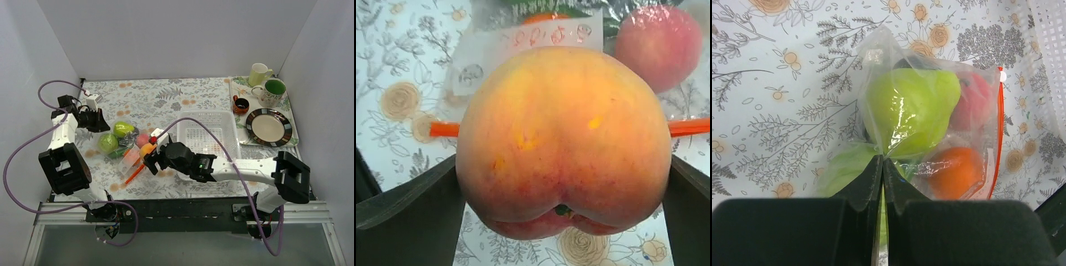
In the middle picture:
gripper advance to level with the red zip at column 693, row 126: 11.0 centimeters
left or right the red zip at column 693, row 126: right
